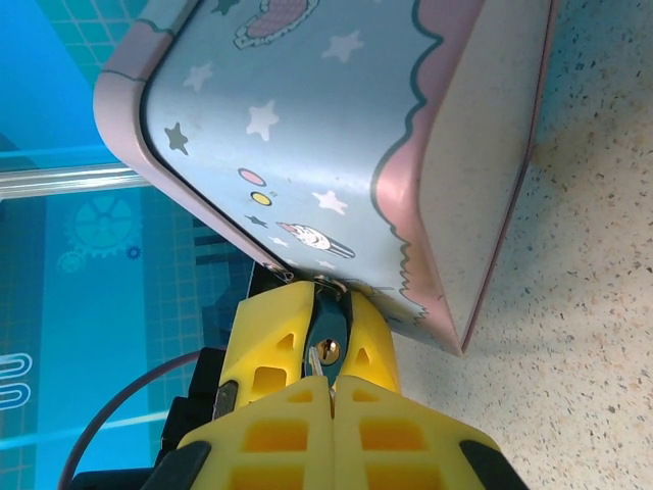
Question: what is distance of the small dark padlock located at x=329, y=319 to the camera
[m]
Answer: It's roughly 0.118 meters from the lens.

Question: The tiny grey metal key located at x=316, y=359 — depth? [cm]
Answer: It's roughly 12.0 centimeters from the lens.

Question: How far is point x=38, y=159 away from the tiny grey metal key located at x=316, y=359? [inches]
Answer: It's about 36.4 inches.

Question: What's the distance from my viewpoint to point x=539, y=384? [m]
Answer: 0.239 meters, roughly.

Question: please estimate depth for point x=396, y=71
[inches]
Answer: About 2.7 inches from the camera.

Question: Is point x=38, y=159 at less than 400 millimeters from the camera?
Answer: No.

